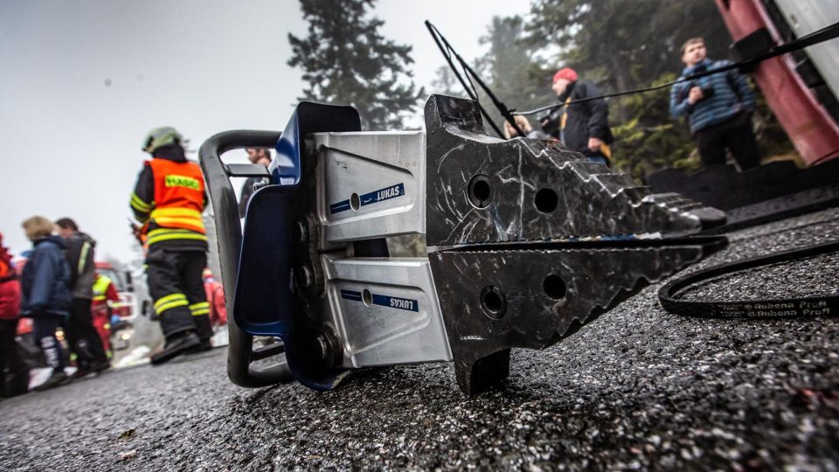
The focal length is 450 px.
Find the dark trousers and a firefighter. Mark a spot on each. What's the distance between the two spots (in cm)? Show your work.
Dark trousers: pixel (179, 291), depth ≈ 344.7 cm
Firefighter: pixel (174, 242), depth ≈ 347.1 cm
Difference across the image ≈ 38.2 cm
Depth difference = 347.1 − 344.7 = 2.4 cm
Distance = √(difference across the image² + depth difference²) = √(38.2² + 2.4²) = 38.3 cm
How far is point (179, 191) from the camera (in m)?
3.588
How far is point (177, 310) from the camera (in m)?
3.389
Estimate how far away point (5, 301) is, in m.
4.143
